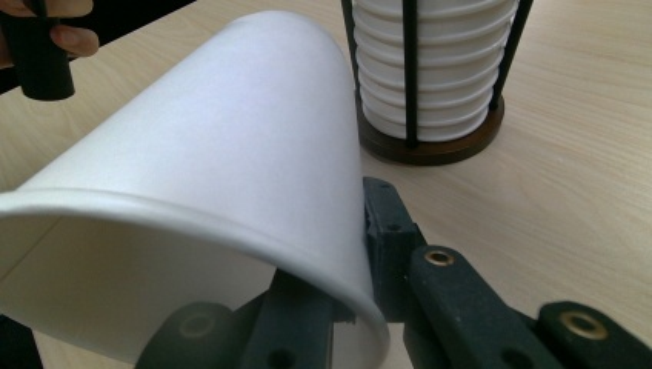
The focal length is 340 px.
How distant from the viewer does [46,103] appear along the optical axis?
348mm

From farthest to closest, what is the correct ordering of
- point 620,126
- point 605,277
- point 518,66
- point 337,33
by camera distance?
point 337,33, point 518,66, point 620,126, point 605,277

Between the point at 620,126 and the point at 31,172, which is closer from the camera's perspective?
the point at 620,126

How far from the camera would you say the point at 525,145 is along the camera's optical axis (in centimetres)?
21.4

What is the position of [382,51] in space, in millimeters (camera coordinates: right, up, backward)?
(31, 72, -180)

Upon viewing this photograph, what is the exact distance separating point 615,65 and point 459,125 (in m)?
0.154

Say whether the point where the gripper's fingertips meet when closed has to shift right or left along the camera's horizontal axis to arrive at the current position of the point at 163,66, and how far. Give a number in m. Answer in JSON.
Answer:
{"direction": "left", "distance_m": 0.184}

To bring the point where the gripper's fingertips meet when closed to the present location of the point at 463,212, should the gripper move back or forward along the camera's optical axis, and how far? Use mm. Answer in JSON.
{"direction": "forward", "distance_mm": 77}

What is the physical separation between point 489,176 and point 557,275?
66mm

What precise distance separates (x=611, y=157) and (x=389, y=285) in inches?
8.00

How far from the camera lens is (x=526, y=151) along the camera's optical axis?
210 millimetres

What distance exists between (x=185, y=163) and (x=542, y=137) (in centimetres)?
23.2

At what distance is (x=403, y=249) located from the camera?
0.238 ft

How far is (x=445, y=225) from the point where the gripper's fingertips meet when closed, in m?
0.095

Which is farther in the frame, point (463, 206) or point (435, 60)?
point (463, 206)

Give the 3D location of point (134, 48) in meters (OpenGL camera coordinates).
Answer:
(-0.232, 0.165, -0.403)

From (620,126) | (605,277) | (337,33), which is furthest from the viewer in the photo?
(337,33)

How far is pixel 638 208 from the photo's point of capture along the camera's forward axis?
175mm

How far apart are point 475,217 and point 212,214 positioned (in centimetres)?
17.2

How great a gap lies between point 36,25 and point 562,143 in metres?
0.301

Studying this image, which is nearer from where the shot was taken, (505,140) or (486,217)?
(486,217)

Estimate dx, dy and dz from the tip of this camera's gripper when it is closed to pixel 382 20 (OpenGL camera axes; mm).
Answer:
(20, 88, -54)

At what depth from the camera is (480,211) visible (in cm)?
18.8

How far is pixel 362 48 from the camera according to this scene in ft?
0.633

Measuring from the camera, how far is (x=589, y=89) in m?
0.237

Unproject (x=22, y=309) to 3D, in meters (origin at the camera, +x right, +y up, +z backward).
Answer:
(-0.076, -0.032, -0.083)

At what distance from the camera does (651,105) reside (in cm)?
21.9
